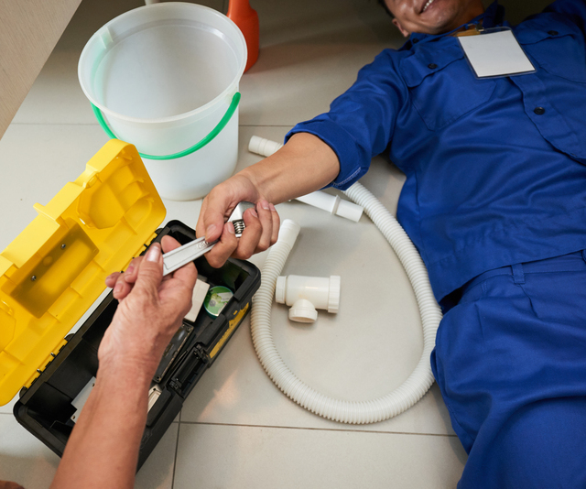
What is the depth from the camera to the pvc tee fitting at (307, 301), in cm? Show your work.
Edges: (275, 298), (339, 298)
True size across the view ≈ 13.2 cm
Size in the image = 339 − 275 = 64 px
Focal length ≈ 440 px
Distance from the camera = focal length × true size / size in the image = 440 × 13.2 / 64 = 90.8 cm
